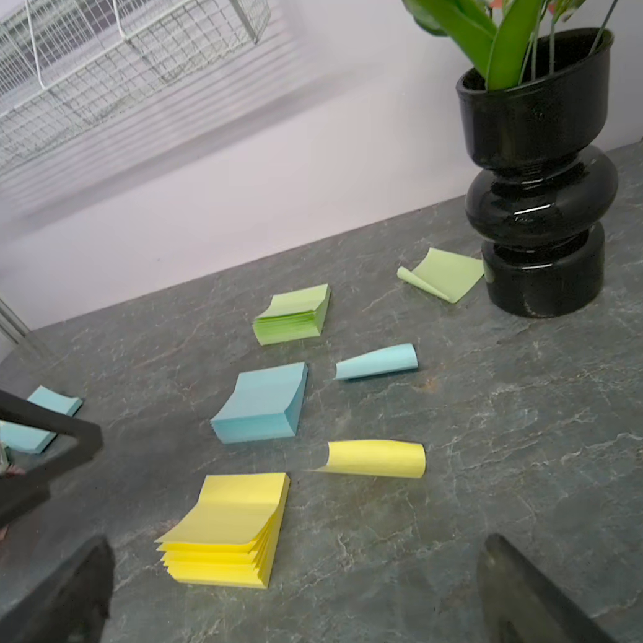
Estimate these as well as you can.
Hey, can you tell whether the gripper is left or right of the thin light blue page at (x=397, y=357) in this picture?
Left.
Does a forward move of 40 cm take the gripper's fingertips past the thin light blue page at (x=397, y=357)?
Yes.
In the photo, does the black ribbed vase sit to the right or to the left of the fingertips?
Right.
camera-relative depth of the thin green page at (x=446, y=275) versus the black ribbed vase: farther or closer?
Farther.
which direction does the thin green page at (x=446, y=275) need to be dragged to reach the black ribbed vase, right or left?
Right.
If the gripper has to avoid the black ribbed vase, which way should it move vertically in the image, up or down?
Down.
Compared to the thin light blue page at (x=397, y=357), is the black ribbed vase down or up on screen?
Up.
